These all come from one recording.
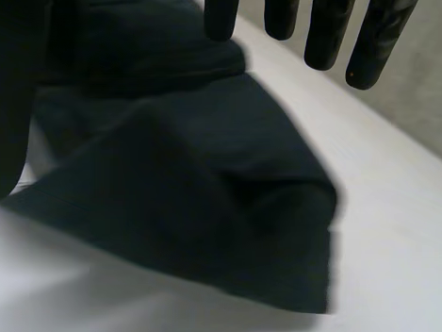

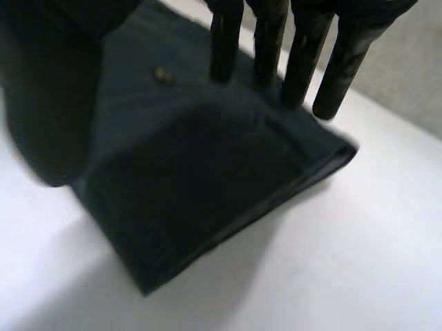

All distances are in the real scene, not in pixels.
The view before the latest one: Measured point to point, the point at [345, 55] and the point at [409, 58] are 0.115 m apart.
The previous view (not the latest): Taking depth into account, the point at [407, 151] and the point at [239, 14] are 0.486 m apart.
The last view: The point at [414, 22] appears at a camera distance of 0.508 m.
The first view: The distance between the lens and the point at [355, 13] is 0.697 m.
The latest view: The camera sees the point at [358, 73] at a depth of 0.585 m.
